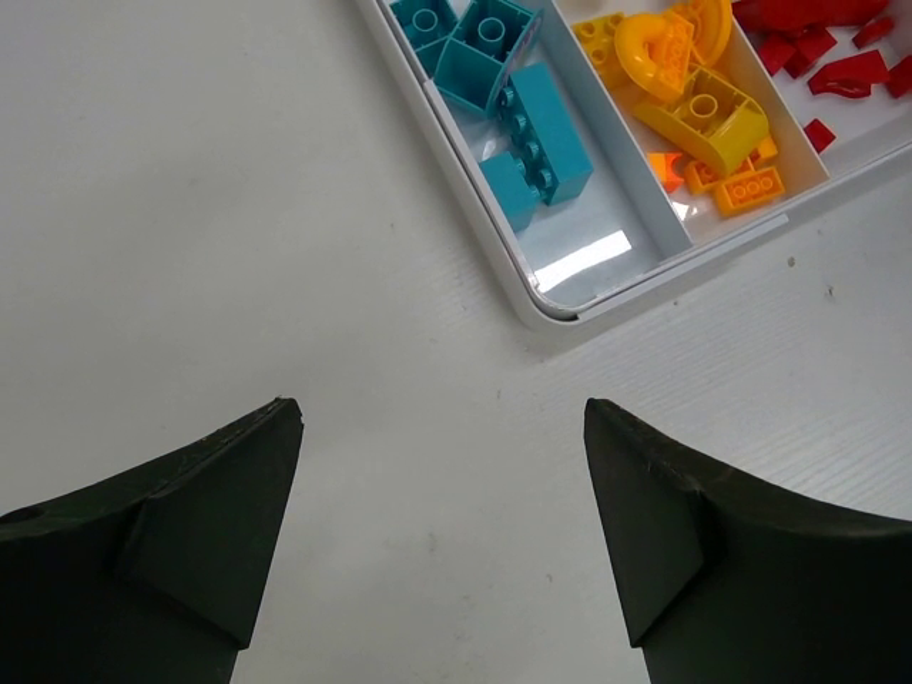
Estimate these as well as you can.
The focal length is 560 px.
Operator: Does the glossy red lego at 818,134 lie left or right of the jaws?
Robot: right
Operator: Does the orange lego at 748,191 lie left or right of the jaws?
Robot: right
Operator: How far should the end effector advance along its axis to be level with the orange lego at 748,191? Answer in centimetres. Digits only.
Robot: 16.7
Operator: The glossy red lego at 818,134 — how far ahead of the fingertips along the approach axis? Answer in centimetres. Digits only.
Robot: 19.8
